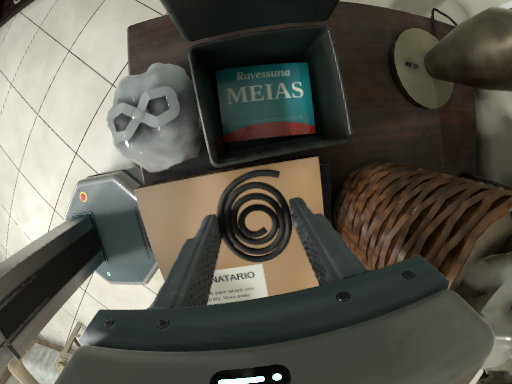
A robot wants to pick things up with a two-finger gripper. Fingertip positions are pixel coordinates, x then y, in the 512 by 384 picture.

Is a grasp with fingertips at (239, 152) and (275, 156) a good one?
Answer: No

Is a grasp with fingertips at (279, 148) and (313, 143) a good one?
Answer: No

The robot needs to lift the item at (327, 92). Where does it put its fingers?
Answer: [[295, 128], [297, 163]]

